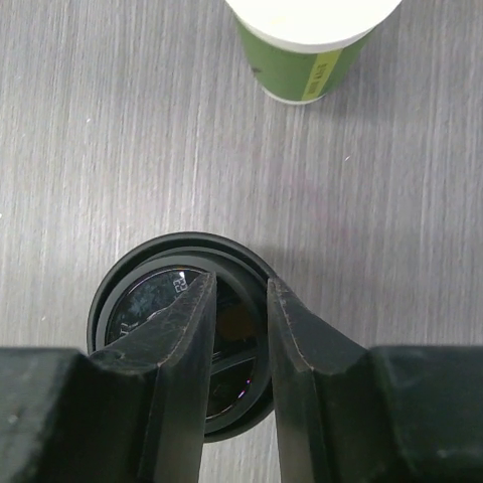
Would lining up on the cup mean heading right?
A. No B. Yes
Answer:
B. Yes
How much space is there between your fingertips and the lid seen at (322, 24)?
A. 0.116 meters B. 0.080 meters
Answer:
A. 0.116 meters
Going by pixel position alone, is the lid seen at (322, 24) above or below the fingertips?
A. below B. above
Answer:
B. above
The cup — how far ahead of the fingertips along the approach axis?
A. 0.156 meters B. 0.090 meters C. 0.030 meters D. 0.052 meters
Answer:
B. 0.090 meters
